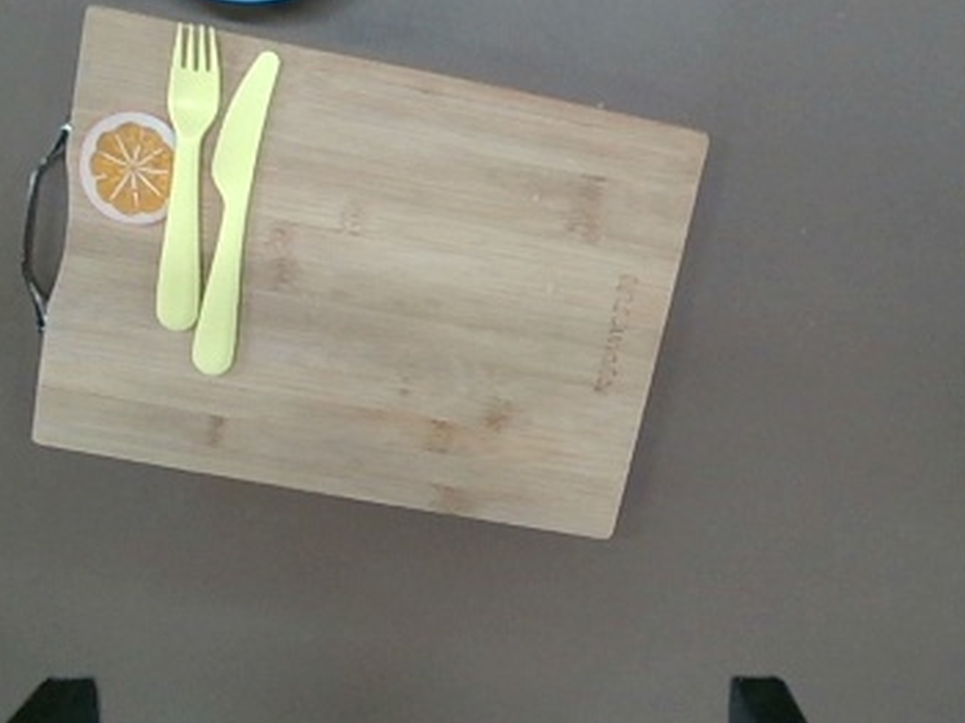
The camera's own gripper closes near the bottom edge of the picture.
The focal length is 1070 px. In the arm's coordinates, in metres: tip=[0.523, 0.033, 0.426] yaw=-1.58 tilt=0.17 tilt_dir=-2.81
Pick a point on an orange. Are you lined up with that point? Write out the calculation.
Orange: pixel (130, 147)
Where the gripper would land: (420, 222)
Error right in the image ≈ -0.148 m
Error up in the image ≈ 0.044 m
Image right, in the arm's axes = (cos(yaw), sin(yaw)) = (cos(-1.58), sin(-1.58)) = (-0.009, -1.000)
Image up, in the arm's axes = (-sin(yaw), cos(yaw)) = (1.000, -0.009)
Move = error right * image right + error up * image up = -0.148 * (-0.009, -1.000) + 0.044 * (1.000, -0.009) = (0.045, 0.148) m
New position = tip + move = (0.523, 0.033) + (0.045, 0.148) = (0.568, 0.181) m
Length of the move = sqrt(0.045^2 + 0.148^2) = 0.155 m
Lined up (within 0.02 m)? 0.155 >= 0.02, so no
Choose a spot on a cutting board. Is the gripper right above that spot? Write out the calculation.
Cutting board: pixel (466, 246)
Where the gripper would land: (420, 222)
Error right in the image ≈ 0.024 m
Error up in the image ≈ -0.014 m
Image right, in the arm's axes = (cos(yaw), sin(yaw)) = (cos(-1.58), sin(-1.58)) = (-0.009, -1.000)
Image up, in the arm's axes = (-sin(yaw), cos(yaw)) = (1.000, -0.009)
Move = error right * image right + error up * image up = 0.024 * (-0.009, -1.000) + (-0.014) * (1.000, -0.009) = (-0.014, -0.024) m
New position = tip + move = (0.523, 0.033) + (-0.014, -0.024) = (0.509, 0.009) m
Length of the move = sqrt((-0.014)^2 + (-0.024)^2) = 0.028 m
Lined up (within 0.02 m)? 0.028 >= 0.02, so no
